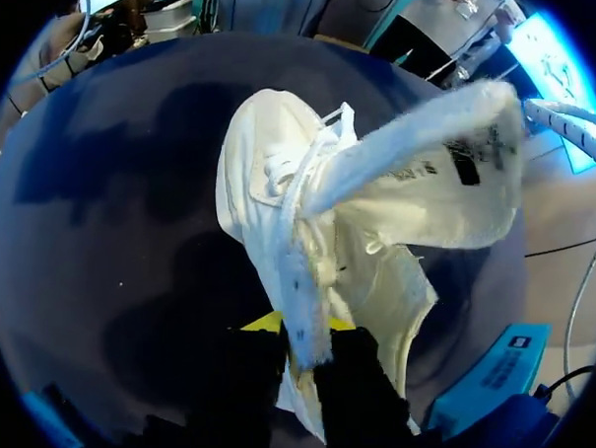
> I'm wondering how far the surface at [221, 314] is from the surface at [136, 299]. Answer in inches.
3.3
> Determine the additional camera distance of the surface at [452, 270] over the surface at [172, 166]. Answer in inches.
2.5
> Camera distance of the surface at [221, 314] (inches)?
6.1
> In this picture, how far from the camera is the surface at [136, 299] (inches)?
5.4
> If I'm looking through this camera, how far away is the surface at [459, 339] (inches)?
8.5
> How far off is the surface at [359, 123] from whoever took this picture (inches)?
9.4
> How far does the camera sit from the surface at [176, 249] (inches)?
6.2
